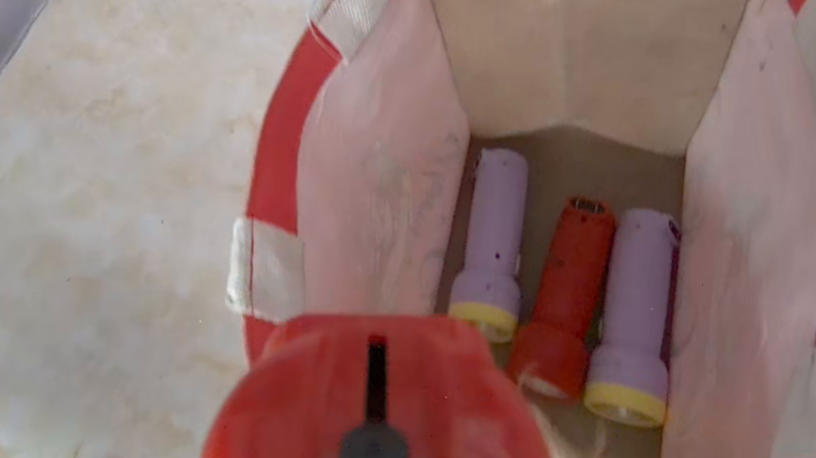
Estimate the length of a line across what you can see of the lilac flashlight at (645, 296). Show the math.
Real size: about 12.3 cm
Edges: (621, 422), (662, 213)
Apparent size = sqrt((662 - 621)^2 + (422 - 213)^2) = 213 px
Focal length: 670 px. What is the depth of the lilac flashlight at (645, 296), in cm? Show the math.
Distance from the camera = focal length * real size / apparent size = 670 * 12.3 / 213 = 38.7 cm
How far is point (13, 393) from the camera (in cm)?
52.7
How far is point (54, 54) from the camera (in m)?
0.669
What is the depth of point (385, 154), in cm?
39.5
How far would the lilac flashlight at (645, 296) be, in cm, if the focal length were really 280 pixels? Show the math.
Distance from the camera = focal length * real size / apparent size = 280 * 12.3 / 213 = 16.2 cm
